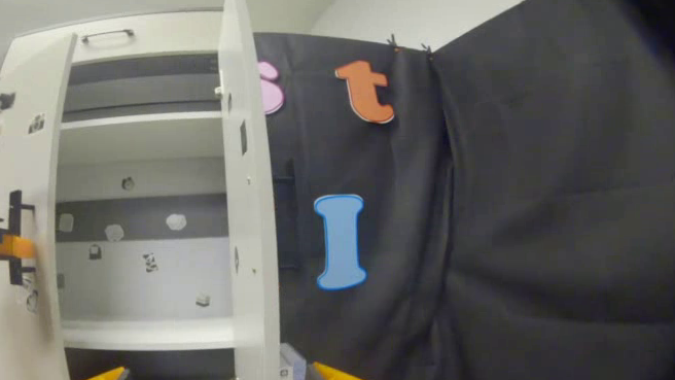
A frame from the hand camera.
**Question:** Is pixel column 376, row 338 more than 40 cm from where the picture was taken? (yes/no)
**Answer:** Yes.

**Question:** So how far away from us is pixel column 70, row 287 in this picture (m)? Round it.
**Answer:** 0.57 m or so.

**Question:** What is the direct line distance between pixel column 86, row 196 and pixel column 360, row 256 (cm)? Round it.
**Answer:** approx 81 cm

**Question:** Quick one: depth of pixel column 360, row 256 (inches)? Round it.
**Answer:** About 40 in from the camera.

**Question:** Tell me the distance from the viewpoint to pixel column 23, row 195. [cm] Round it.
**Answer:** It's roughly 27 cm from the lens.

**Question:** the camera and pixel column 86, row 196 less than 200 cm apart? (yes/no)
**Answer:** Yes.

